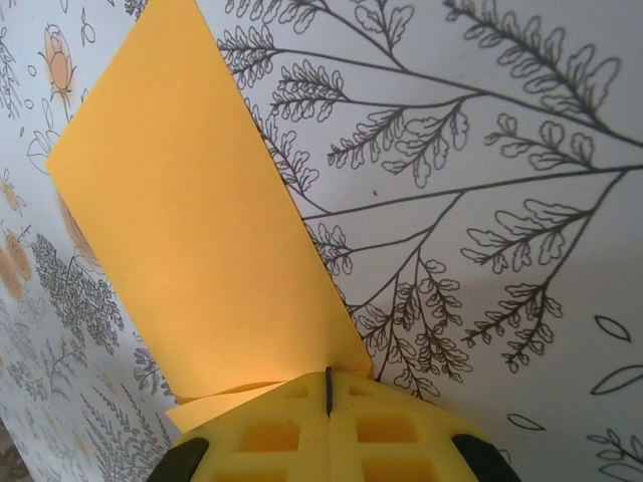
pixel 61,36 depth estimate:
117 millimetres
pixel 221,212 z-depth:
97 millimetres
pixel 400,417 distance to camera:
70 millimetres
